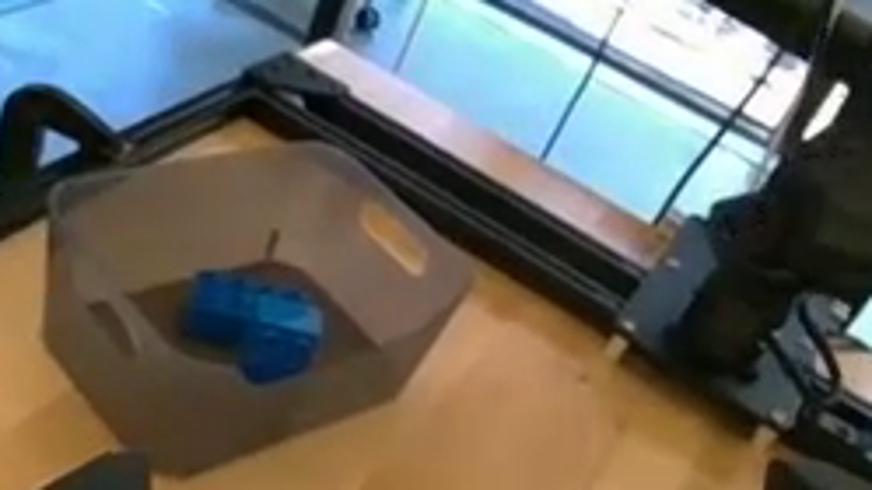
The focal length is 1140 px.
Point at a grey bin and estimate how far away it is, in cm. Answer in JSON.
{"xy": [281, 215], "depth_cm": 70.2}
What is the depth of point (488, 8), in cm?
363.8
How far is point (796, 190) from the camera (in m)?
0.66
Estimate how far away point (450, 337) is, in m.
0.73
